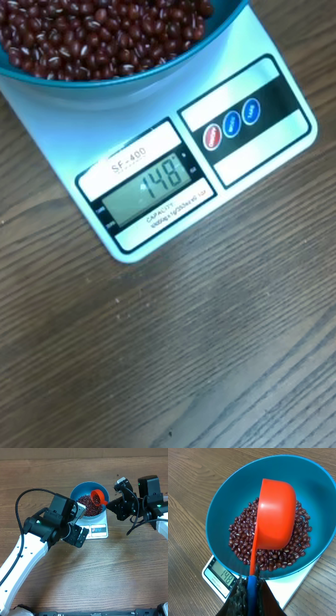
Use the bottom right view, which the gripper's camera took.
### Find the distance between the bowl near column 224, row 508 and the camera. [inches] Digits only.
9.5

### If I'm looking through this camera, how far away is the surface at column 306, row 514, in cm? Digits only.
22.1

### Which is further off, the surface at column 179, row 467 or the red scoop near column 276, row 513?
surface at column 179, row 467

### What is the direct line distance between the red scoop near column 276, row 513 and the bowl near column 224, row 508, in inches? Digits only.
5.2

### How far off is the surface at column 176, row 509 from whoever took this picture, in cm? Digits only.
41.1

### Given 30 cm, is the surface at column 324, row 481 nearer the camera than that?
Yes

